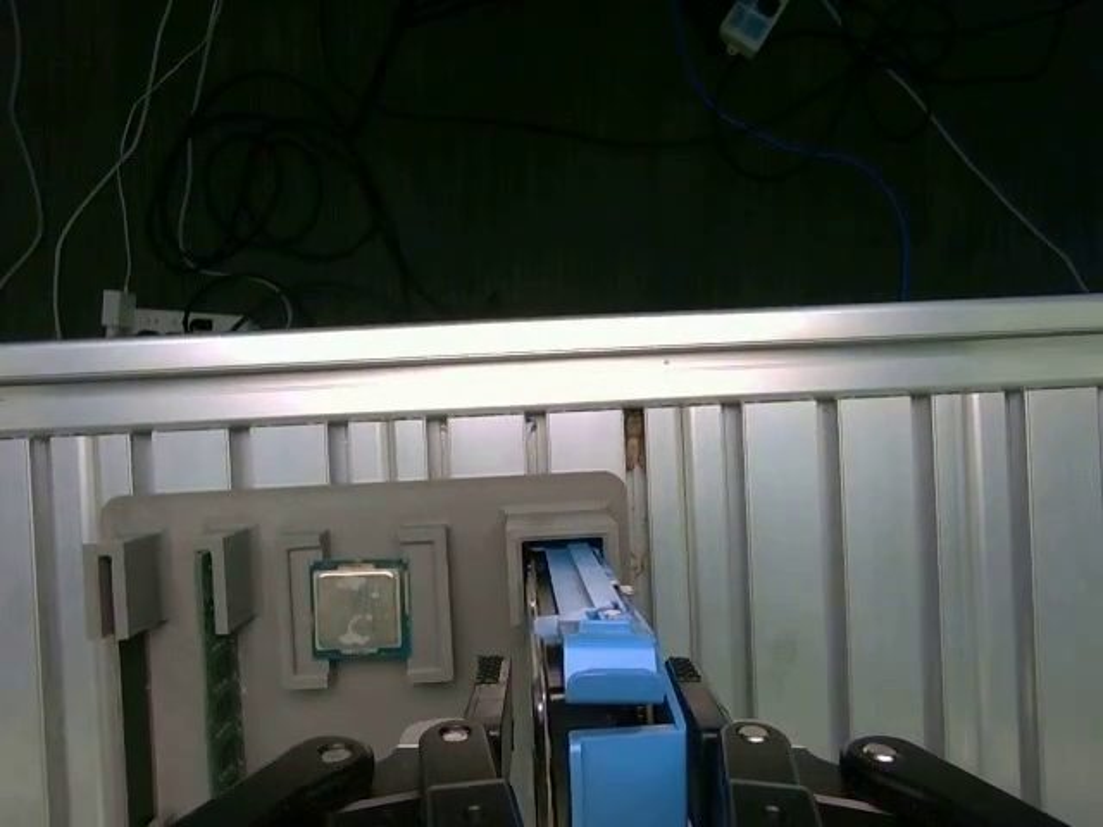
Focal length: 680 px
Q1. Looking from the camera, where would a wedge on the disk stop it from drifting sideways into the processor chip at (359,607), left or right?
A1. Left.

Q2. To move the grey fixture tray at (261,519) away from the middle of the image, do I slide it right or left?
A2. Left.

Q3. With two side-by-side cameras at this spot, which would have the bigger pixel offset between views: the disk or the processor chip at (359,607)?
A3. The disk.

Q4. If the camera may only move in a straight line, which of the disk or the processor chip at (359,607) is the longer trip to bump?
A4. The processor chip.

